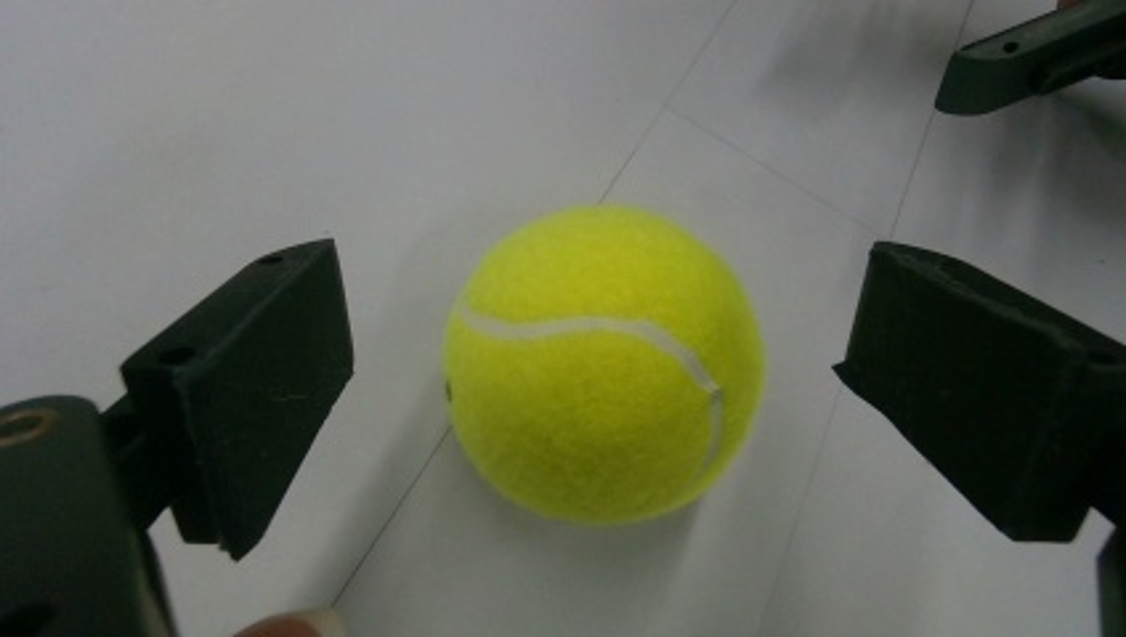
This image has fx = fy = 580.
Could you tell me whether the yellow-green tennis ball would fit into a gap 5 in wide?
Yes.

